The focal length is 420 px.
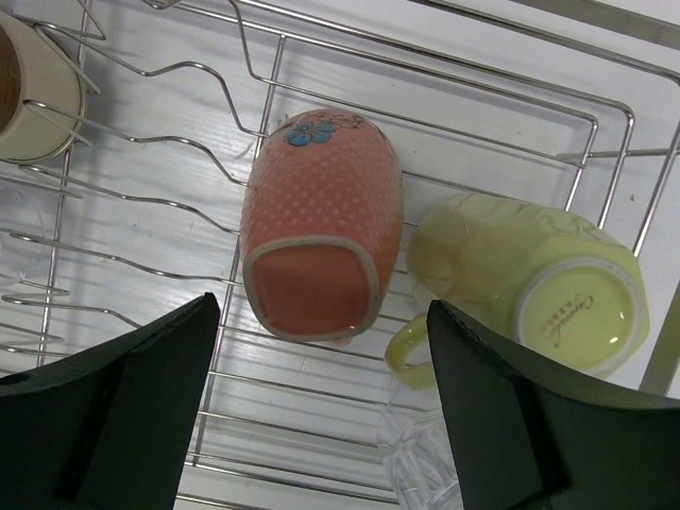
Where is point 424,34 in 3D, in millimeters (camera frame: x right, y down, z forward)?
(54, -140, 259)

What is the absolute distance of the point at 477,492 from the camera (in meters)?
0.097

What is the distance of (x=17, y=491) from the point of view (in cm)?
6.3

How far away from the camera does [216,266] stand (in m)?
0.281

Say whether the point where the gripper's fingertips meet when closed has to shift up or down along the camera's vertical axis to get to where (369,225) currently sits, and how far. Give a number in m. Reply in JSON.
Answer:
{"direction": "up", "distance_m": 0.029}

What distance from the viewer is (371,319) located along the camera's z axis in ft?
0.520

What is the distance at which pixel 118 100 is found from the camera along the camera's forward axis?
260 mm

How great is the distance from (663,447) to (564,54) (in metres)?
0.286

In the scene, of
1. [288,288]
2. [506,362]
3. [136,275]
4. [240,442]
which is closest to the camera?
[506,362]

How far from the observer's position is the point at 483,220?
0.604 ft

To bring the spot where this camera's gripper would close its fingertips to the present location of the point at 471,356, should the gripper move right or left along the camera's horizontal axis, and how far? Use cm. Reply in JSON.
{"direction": "right", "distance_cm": 3.8}

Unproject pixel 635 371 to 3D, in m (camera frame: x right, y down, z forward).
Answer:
(0.219, 0.084, 0.303)

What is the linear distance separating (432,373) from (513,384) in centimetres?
13.2

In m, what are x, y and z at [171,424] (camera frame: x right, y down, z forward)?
(-0.045, 0.045, 0.110)

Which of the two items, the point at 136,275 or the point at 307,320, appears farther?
the point at 136,275

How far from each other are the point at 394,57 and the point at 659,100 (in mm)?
176

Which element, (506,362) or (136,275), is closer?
(506,362)

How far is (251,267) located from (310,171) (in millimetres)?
44

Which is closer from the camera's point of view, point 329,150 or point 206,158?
point 329,150

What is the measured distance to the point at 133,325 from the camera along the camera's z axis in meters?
0.286

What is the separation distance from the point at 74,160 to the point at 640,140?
14.63 inches

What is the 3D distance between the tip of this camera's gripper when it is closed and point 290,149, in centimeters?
7.1

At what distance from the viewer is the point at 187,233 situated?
0.277 metres

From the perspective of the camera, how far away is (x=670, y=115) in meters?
0.271

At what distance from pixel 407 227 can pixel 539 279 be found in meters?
0.139

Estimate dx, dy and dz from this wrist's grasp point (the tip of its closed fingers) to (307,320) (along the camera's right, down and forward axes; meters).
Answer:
(-0.006, 0.006, 0.006)

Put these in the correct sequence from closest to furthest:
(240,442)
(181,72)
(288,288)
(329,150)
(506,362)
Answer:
(506,362) < (288,288) < (329,150) < (181,72) < (240,442)
